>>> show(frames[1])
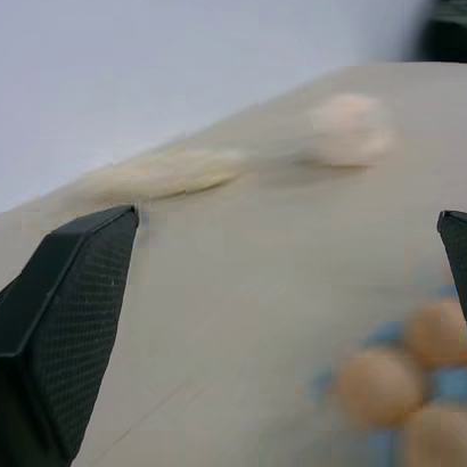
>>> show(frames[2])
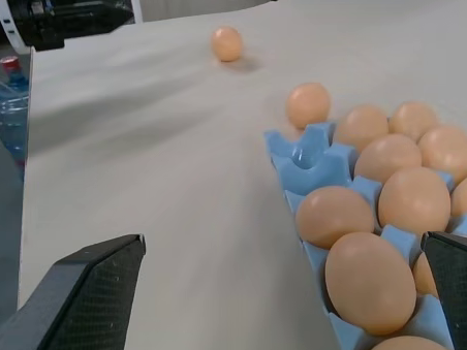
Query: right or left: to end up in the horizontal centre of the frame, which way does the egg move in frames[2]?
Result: left
